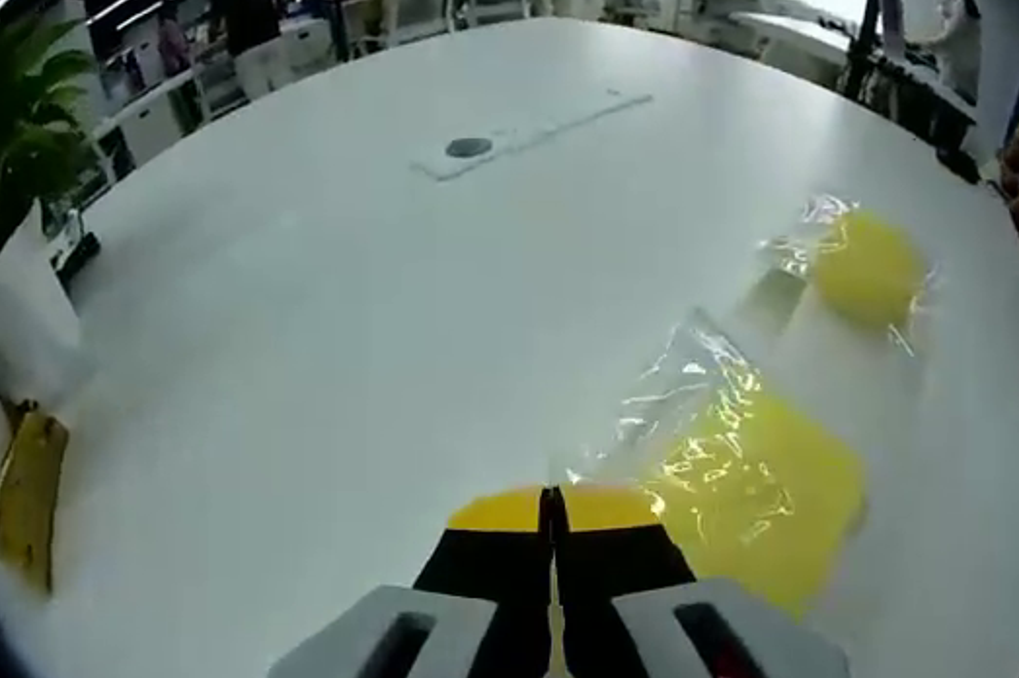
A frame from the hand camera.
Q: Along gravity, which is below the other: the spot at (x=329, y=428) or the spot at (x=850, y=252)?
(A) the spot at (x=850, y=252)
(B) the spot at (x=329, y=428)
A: B
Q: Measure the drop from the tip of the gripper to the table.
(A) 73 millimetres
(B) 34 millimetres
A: B
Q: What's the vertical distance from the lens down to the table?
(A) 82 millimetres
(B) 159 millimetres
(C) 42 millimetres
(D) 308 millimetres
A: B
